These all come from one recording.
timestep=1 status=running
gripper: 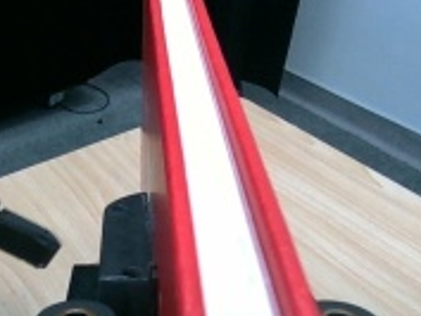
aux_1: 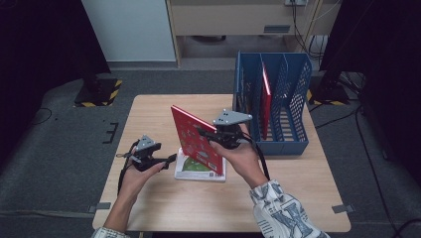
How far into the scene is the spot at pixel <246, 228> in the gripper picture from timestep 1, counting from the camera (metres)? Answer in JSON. {"estimate_m": 0.065}
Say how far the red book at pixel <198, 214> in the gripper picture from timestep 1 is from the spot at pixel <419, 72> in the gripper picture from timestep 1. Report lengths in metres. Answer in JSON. {"estimate_m": 1.642}
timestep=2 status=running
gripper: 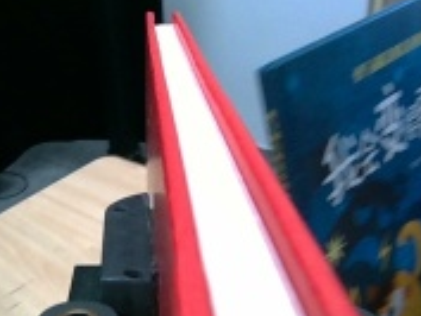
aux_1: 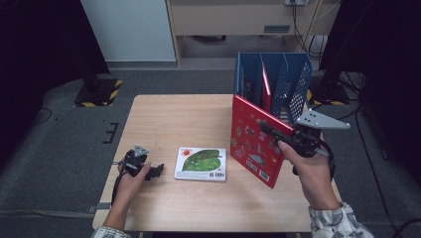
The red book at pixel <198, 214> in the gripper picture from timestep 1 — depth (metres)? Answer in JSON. {"estimate_m": 0.066}
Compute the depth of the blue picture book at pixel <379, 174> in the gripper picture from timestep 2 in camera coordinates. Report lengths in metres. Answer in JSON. {"estimate_m": 0.292}
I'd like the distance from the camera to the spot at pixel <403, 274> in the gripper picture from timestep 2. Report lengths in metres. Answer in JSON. {"estimate_m": 0.322}
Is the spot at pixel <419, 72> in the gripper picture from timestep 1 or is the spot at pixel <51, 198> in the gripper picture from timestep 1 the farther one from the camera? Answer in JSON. {"estimate": "spot at pixel <419, 72> in the gripper picture from timestep 1"}
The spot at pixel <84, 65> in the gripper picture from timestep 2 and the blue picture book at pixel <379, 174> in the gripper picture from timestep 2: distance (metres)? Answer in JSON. {"estimate_m": 1.621}
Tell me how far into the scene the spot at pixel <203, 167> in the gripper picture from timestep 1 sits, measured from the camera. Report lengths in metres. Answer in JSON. {"estimate_m": 0.076}
